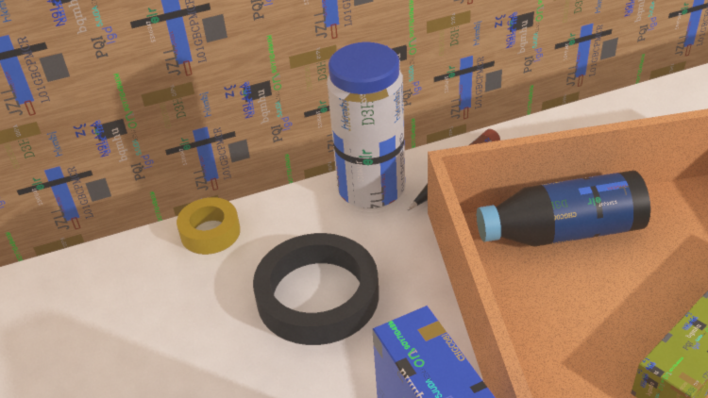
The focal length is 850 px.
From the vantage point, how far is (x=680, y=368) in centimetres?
60.2

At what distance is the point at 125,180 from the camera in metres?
1.035

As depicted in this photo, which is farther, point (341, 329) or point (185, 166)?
point (185, 166)

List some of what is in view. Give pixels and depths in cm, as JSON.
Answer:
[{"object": "bottle", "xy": [569, 210], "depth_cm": 71.5}, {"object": "jar", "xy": [367, 124], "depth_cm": 72.6}]

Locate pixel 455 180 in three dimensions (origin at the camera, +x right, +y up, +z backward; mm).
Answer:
(89, 16, -754)

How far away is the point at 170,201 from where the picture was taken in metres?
1.079

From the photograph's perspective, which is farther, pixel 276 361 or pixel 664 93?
pixel 664 93

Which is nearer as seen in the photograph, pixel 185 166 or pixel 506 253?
pixel 506 253

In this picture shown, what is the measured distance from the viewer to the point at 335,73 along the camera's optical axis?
0.710m

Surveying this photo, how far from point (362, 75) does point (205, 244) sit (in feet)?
0.681

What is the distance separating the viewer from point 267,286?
2.311 feet

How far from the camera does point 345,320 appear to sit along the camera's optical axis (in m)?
0.676

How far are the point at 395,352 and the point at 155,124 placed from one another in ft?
2.013

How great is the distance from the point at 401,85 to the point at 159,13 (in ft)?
1.073

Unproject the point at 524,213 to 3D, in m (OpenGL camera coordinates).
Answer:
(0.143, -0.012, -0.717)

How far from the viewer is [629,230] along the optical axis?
73.7 centimetres

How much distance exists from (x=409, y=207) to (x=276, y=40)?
1.021 ft

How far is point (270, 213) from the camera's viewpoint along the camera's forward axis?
80.4 centimetres
